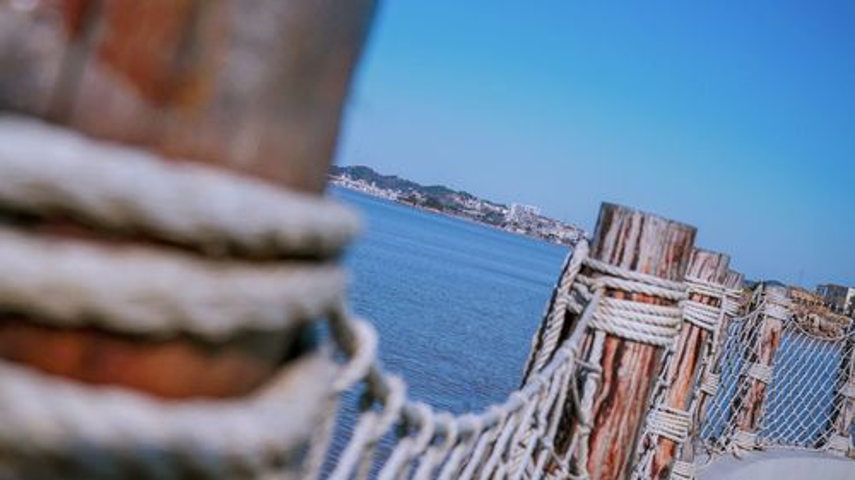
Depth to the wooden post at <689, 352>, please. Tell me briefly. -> Estimated at 4.86 meters.
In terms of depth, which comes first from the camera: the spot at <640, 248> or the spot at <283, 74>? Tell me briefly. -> The spot at <283, 74>, it seems.
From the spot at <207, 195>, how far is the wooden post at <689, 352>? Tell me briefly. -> Approximately 2.92 meters.
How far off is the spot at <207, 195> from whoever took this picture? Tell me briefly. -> 2.37 meters from the camera.
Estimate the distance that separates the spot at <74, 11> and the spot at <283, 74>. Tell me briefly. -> About 0.41 meters, straight-line.
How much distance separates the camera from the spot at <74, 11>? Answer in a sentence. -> It's 2.38 meters away.
